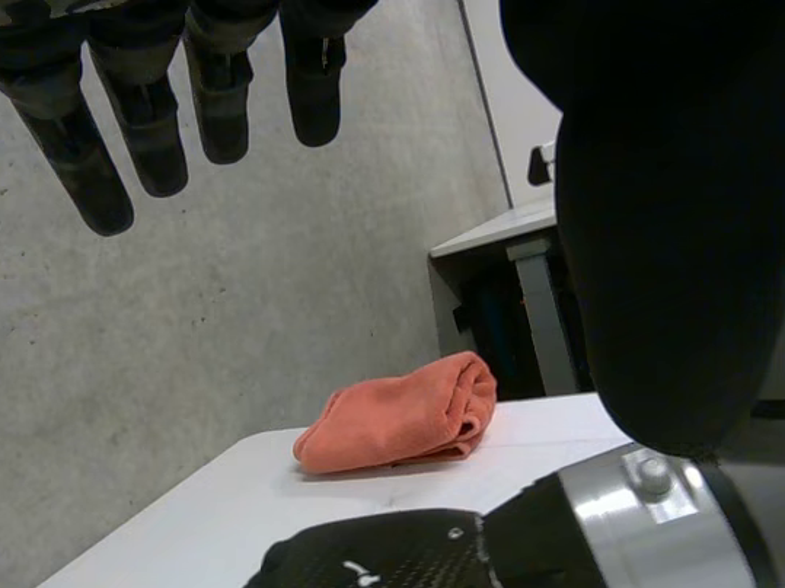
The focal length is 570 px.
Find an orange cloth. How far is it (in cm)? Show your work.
Pixel: (404, 414)
Opposite edges: (295, 455), (497, 393)
Span in the image = √((497 - 295)² + (455 - 393)²) = 211 px
Actual span ≈ 24.7 cm
Distance = focal length × actual span / span in the image = 570 × 24.7 / 211 = 66.7 cm
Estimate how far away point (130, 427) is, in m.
0.789
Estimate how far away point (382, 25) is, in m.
1.724
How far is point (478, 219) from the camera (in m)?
2.231
